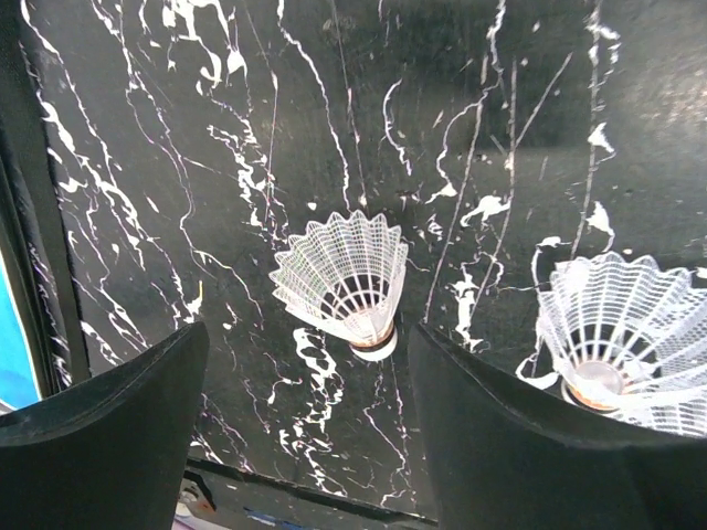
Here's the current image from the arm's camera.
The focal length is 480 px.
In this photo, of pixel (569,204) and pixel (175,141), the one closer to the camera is pixel (569,204).
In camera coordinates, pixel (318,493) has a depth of 17.4 in.
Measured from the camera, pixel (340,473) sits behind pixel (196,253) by 4.2 in.
